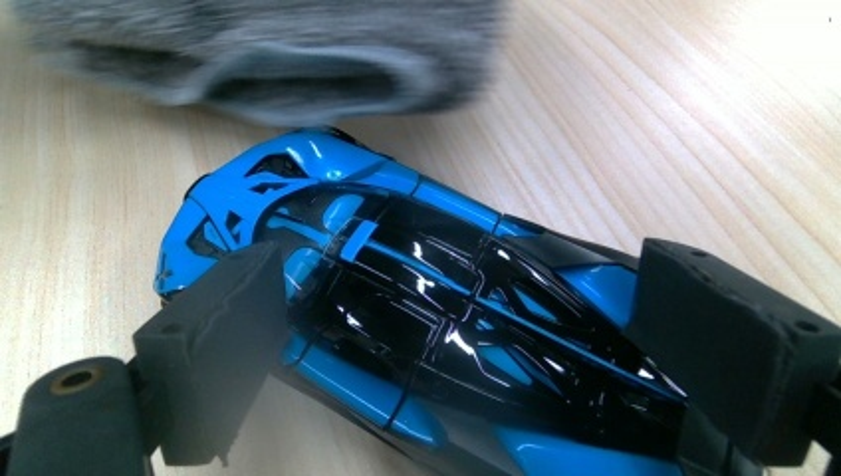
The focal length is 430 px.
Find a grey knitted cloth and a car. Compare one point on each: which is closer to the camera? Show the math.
Grey knitted cloth: at (288, 62), depth ≈ 11.7 cm
Car: at (457, 342), depth ≈ 8.6 cm
Compare the depths: 8.6 < 11.7
Closer: car
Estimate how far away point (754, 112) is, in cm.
16.3
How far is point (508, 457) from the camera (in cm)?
8.2
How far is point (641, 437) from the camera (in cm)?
7.4
